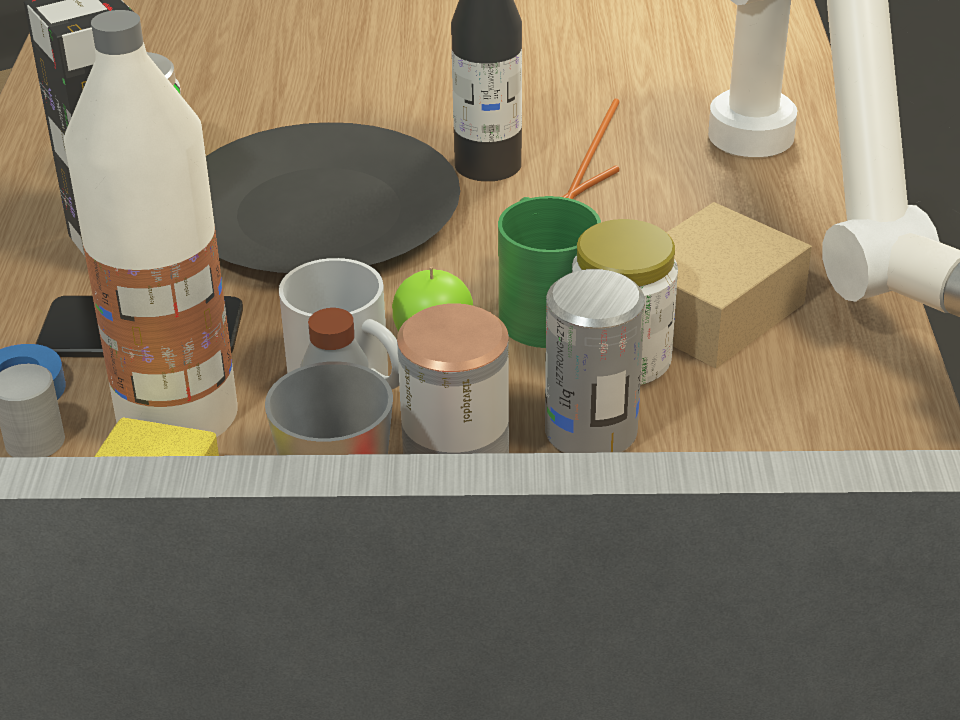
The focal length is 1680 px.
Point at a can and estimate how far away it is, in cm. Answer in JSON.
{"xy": [454, 381], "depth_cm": 109.0}
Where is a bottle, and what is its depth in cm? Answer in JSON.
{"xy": [149, 237], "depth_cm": 108.1}
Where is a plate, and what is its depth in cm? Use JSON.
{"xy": [327, 195], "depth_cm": 145.1}
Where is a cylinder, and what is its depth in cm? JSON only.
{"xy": [29, 412], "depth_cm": 115.6}
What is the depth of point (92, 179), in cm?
106.0
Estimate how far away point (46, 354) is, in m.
1.249
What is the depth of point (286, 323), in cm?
120.5
